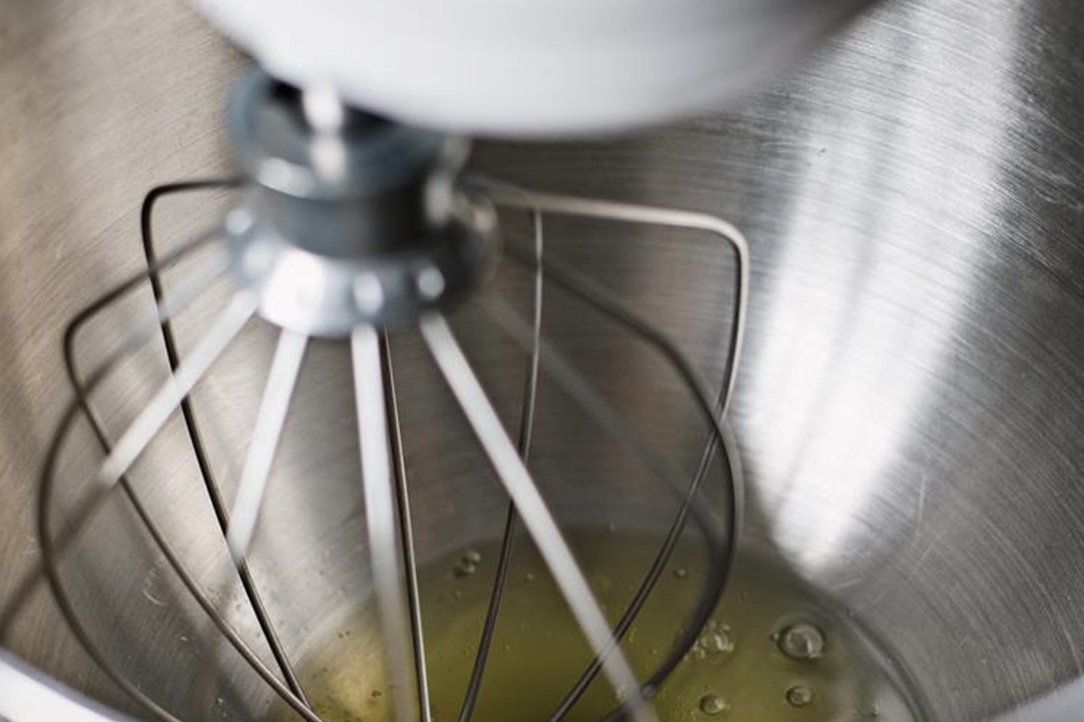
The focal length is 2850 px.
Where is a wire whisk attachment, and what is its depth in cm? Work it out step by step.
Pixel: (389, 462)
Edge pixels: (67, 337), (716, 597)
Size in pixels = sqrt((716 - 67)^2 + (597 - 337)^2) = 699 px
True size ≈ 10.8 cm
Distance = focal length * true size / size in pixels = 2850 * 10.8 / 699 = 44.0 cm
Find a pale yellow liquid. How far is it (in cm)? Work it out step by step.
Pixel: (705, 707)
Edge pixels: (305, 673), (903, 684)
Size in pixels = sqrt((903 - 305)^2 + (684 - 673)^2) = 598 px
True size ≈ 9.5 cm
Distance = focal length * true size / size in pixels = 2850 * 9.5 / 598 = 45.3 cm
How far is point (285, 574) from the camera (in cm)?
45.6
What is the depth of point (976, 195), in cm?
44.3
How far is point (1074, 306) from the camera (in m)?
0.43
